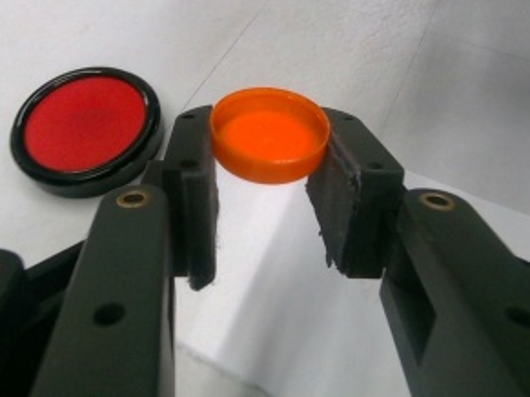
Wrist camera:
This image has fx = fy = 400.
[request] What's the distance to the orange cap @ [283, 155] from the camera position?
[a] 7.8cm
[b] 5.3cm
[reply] a
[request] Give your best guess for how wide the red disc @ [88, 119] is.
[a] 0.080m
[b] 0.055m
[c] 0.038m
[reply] b
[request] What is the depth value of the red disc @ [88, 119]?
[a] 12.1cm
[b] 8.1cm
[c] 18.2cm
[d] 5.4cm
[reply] c
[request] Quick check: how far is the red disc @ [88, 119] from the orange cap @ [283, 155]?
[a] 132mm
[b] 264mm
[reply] a
